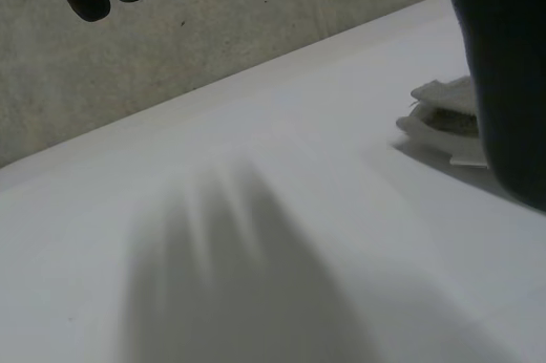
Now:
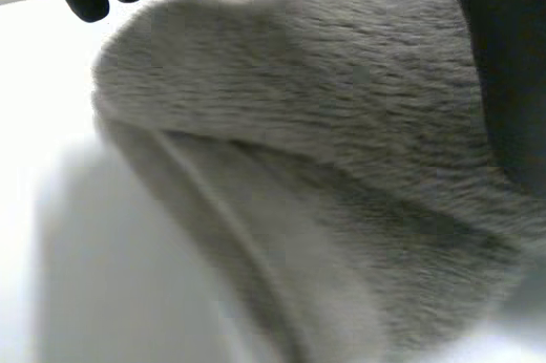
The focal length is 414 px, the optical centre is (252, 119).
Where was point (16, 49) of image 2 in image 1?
[306, 93]
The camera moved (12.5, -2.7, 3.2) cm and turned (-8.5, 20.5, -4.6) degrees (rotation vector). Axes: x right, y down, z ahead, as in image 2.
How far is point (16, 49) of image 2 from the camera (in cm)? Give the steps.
Match in image 1: (306, 93)
Lens distortion: small
Corrected for the turn = (306, 93) rotated by (8.5, -20.5, 4.6) degrees = (160, 27)
Disparity in x = 160 − 16 = 144 px
Pixels from centre = 160 − 252 = -92 px
Depth = (focal length × move right − pixels from centre × move ahead) ÷ disparity = (414 × 12.5 − (-92) × 3.2) ÷ 144 = (5175 − (-294.4)) ÷ 144 = 5469.4 ÷ 144 = 38.0 cm
